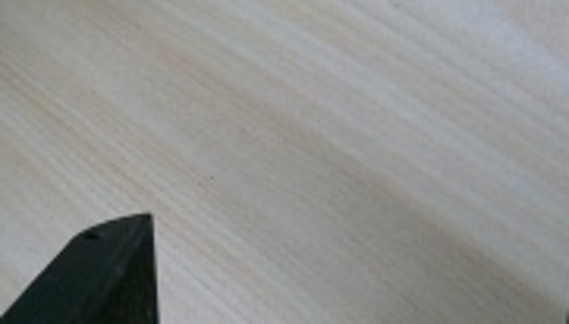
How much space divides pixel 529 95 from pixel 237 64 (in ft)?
0.257

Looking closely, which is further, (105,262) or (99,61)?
(99,61)

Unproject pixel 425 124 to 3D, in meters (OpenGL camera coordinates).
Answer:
(0.035, 0.009, -0.170)

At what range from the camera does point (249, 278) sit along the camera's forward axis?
17.4cm

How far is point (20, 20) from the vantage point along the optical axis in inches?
8.85

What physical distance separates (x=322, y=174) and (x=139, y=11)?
0.079 meters

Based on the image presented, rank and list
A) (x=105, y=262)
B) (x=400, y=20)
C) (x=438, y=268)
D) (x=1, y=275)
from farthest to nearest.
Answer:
(x=1, y=275) → (x=400, y=20) → (x=438, y=268) → (x=105, y=262)

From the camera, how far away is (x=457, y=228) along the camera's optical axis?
0.525 feet

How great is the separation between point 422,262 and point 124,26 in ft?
0.376

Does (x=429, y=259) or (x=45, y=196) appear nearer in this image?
(x=429, y=259)

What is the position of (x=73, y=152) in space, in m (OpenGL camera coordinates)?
(-0.062, 0.002, -0.204)

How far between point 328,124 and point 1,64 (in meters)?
0.112

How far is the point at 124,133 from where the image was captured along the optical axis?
7.85 inches

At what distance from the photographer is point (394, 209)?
16.7 cm

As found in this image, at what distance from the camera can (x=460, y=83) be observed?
17.0 centimetres

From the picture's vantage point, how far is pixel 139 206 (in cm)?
19.1

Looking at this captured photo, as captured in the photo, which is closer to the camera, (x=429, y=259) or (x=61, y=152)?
(x=429, y=259)

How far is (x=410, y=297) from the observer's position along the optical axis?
159mm

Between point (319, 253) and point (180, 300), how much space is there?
40 mm

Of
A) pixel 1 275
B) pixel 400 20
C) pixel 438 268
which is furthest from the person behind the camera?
pixel 1 275

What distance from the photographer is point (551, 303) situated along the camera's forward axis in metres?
0.148

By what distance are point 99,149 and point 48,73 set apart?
3.3cm

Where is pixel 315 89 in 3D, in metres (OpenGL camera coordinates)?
(0.008, 0.019, -0.183)
